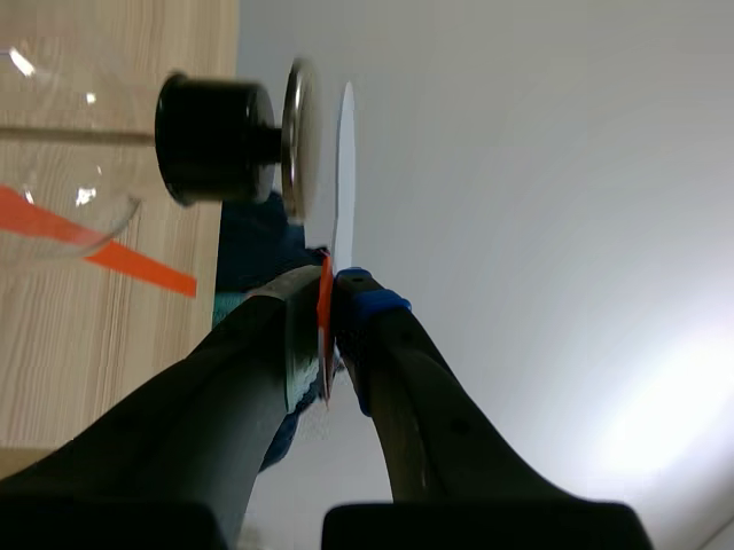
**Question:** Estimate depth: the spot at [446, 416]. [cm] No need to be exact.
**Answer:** It's about 7 centimetres away.

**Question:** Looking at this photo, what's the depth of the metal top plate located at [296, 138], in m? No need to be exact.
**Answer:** Looks like 0.11 metres.

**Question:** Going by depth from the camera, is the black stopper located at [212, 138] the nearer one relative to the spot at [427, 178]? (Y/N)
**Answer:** Y

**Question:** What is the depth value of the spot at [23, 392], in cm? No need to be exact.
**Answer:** I'd say 22 centimetres.

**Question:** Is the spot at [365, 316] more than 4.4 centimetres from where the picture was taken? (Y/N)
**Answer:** Y

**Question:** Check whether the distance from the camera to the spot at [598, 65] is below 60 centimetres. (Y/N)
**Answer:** N

